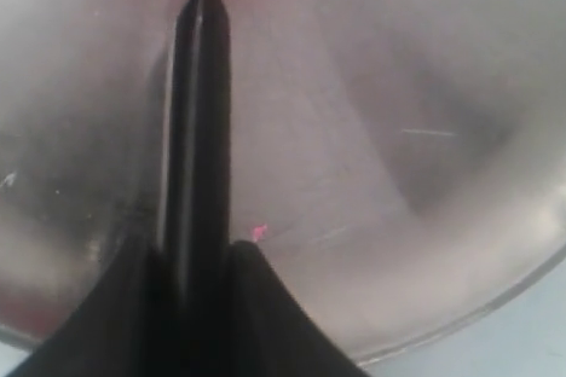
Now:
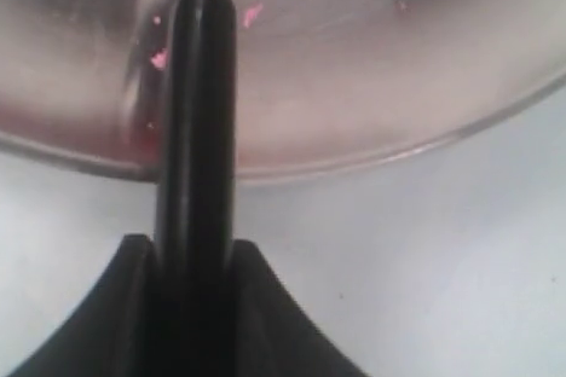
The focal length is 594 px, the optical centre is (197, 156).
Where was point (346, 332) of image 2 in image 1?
out of view
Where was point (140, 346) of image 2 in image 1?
on the gripper
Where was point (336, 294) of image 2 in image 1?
out of view
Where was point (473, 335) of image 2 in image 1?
out of view
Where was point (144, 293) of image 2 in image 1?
on the gripper
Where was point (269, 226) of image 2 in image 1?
out of view
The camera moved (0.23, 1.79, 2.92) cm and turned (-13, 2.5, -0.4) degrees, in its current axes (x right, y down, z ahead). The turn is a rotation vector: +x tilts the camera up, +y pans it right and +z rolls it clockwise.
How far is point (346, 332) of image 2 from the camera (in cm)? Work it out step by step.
Match in image 1: out of view, so can't triangulate
Depth ≈ 14.6 cm
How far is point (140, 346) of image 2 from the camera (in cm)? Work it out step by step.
Match in image 1: it moves with the camera, so can't triangulate
Depth ≈ 8.4 cm
